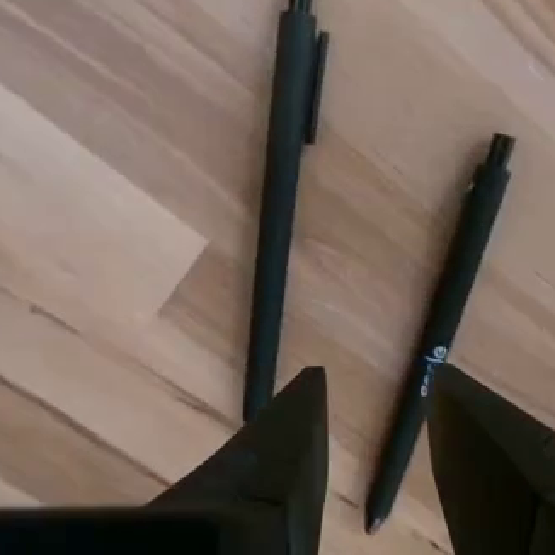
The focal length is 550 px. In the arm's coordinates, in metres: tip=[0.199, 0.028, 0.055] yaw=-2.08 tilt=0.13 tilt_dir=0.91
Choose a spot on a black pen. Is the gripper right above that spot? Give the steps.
Black pen: at (484, 198)
Where the gripper would land: (382, 279)
Offset right in the image ≈ 0.029 m
Offset up in the image ≈ 0.026 m
Image right, in the arm's axes = (cos(yaw), sin(yaw)) = (cos(-2.08), sin(-2.08)) = (-0.487, -0.873)
Image up, in the arm's axes = (-sin(yaw), cos(yaw)) = (0.873, -0.487)
Move = offset right × image right + offset up × image up = 0.029 × (-0.487, -0.873) + 0.026 × (0.873, -0.487) = (0.009, -0.038) m
Goal = tip + move = (0.199, 0.028) + (0.009, -0.038) = (0.208, -0.010) m
Length of the move = √(0.009² + (-0.038)²) = 0.039 m
Lined up (within 0.02 m)? 0.039 ≥ 0.02, so no
